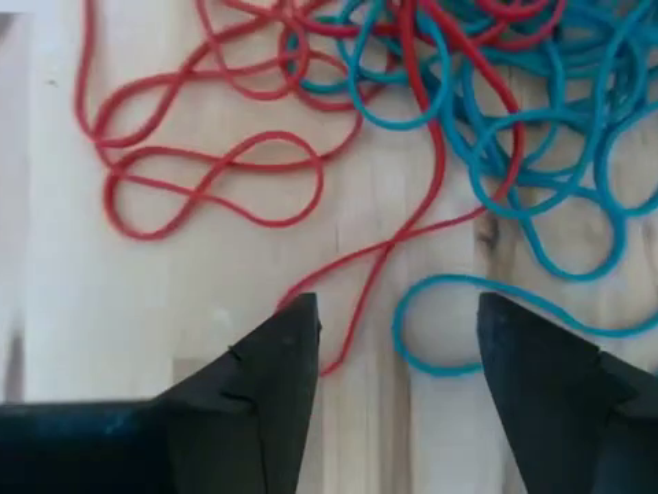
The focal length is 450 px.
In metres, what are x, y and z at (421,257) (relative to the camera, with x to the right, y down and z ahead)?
(0.027, 0.003, 0.127)

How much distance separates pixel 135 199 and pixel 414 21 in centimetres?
9.4

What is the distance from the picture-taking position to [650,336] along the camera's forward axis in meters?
0.12

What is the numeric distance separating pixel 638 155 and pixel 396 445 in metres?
0.11

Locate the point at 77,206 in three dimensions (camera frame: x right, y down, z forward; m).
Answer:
(-0.073, -0.012, 0.136)

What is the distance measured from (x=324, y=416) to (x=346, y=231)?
0.174 ft

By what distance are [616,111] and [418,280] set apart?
0.242 ft

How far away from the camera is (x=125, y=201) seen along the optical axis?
13.5cm

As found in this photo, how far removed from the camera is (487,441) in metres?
0.12

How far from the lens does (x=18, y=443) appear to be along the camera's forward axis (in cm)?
3.8

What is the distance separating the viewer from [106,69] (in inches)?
5.37

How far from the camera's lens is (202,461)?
0.04m

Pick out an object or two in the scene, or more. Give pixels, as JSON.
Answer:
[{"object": "red strand", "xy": [365, 281]}]

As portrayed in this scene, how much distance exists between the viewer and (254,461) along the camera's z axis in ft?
0.20

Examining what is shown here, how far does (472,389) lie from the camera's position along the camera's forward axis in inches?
4.89
